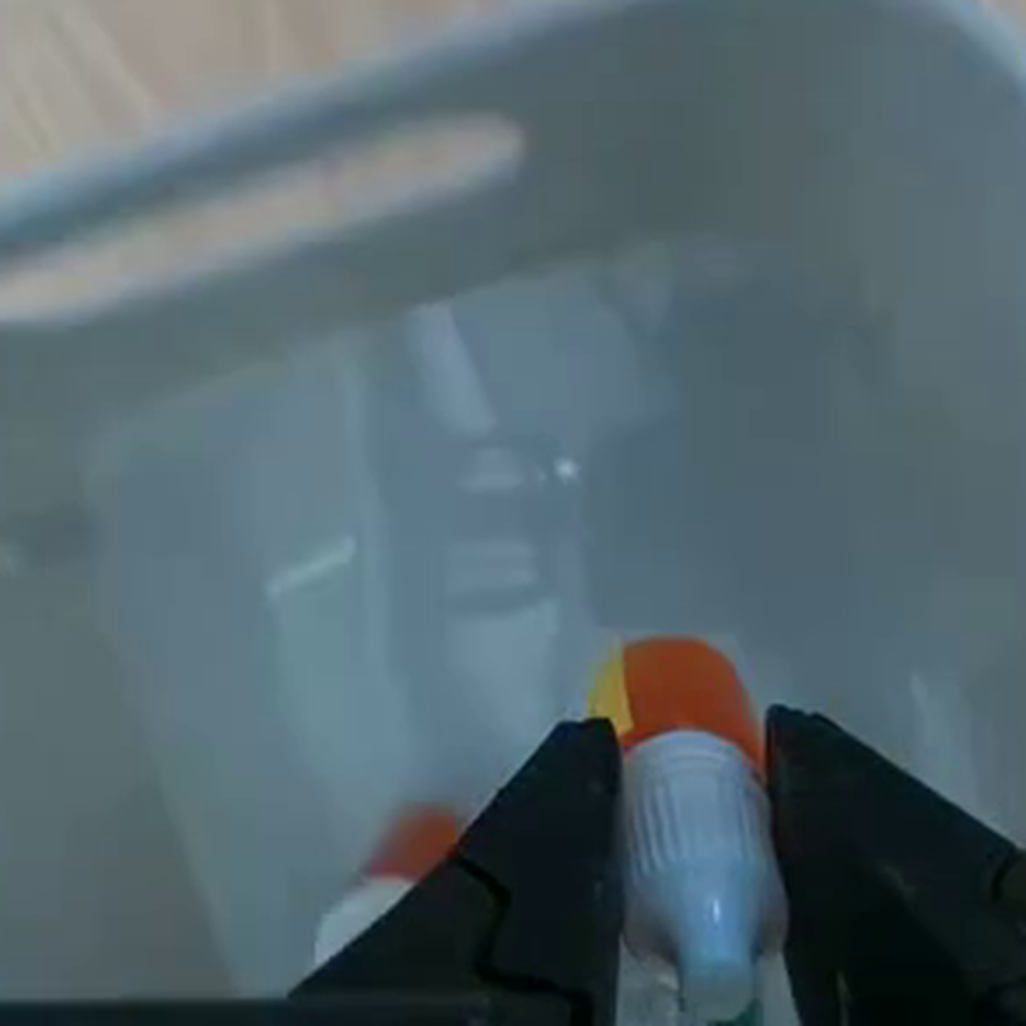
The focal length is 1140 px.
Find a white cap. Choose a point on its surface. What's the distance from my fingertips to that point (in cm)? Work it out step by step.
Where the fingertips would meet: at (681, 747), depth ≈ 11.0 cm
White cap: at (702, 887), depth ≈ 8.6 cm
Ahead = object depth − fingertip depth = 8.6 − 11.0 = -2.4 cm
Right of the fingertips ≈ -0.1 cm
Down from the fingertips ≈ 0.7 cm
Total distance = √(ahead² + right² + down²) = √((-2.4)² + (-0.1)² + 0.7²) = 2.5 cm
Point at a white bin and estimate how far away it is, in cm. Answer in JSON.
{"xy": [103, 555], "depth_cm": 17.5}
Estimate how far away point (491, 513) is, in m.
0.169
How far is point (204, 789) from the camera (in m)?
0.181
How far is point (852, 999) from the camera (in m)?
0.078
